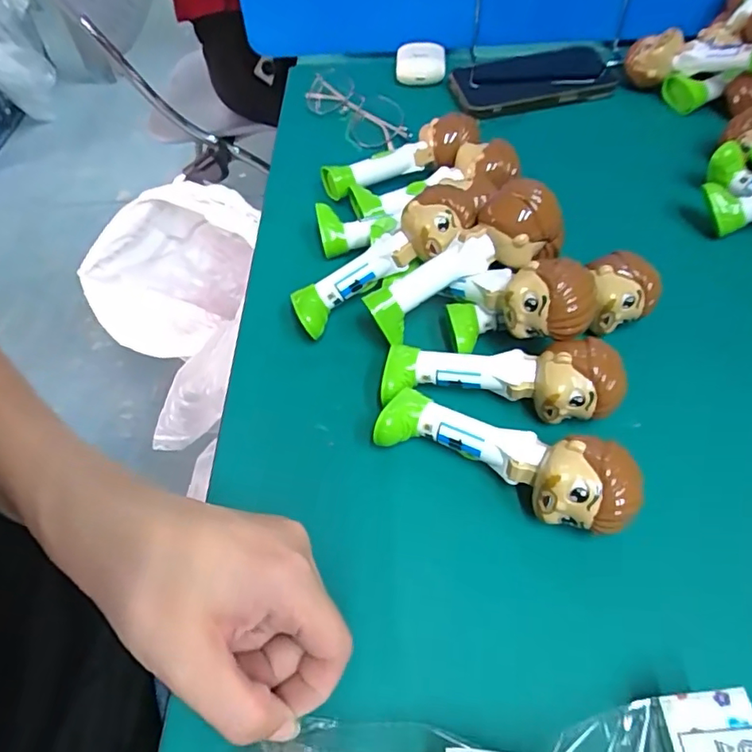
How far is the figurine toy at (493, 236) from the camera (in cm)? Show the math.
Opposite edges: (368, 310), (558, 203)
Actual size ≈ 12.8 cm
Apparent size = √((558 − 368)² + (310 − 203)²) = 218 px
Focal length ≈ 540 px
Depth = focal length × actual size ÷ apparent size = 540 × 12.8 ÷ 218 = 31.7 cm
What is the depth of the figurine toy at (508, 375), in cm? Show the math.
Opposite edges: (379, 390), (627, 380)
Actual size ≈ 13.4 cm
Apparent size = √((627 − 379)² + (390 − 380)²) = 248 px
Depth = focal length × actual size ÷ apparent size = 540 × 13.4 ÷ 248 = 29.2 cm
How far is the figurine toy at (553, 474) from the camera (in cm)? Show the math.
Opposite edges: (372, 428), (642, 500)
Actual size ≈ 13.7 cm
Apparent size = √((642 − 372)² + (500 − 428)²) = 279 px
Depth = focal length × actual size ÷ apparent size = 540 × 13.7 ÷ 279 = 26.5 cm
